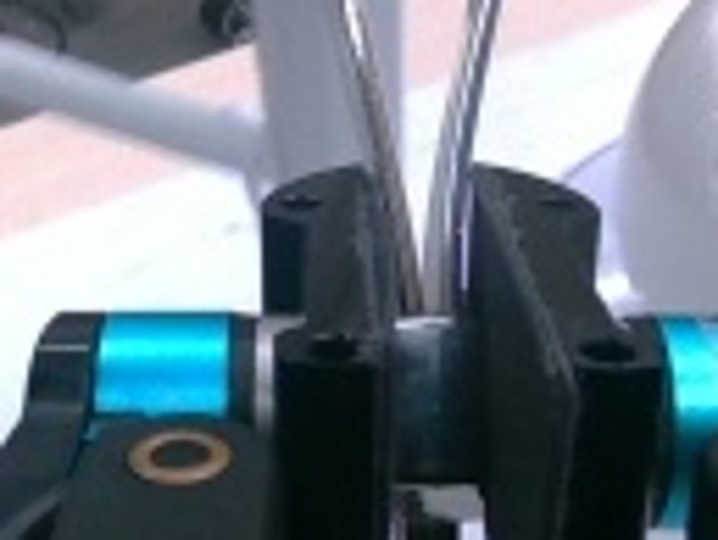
Q1. Can you tell me which is farther away, the spot at pixel column 292, row 30 or the spot at pixel column 553, row 52? Format: JSON
A1. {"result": "spot at pixel column 553, row 52"}

Q2. Quick one: the spot at pixel column 219, row 91 nearer the lens than the spot at pixel column 19, row 247? Format: JSON
A2. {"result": false}

Q3. Tell me the distance from the viewpoint to the spot at pixel column 141, row 175. Use centimeters. Format: JSON
A3. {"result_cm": 38.7}

Q4. the spot at pixel column 164, row 286 further from lens than the spot at pixel column 564, row 464
Format: JSON
A4. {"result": true}

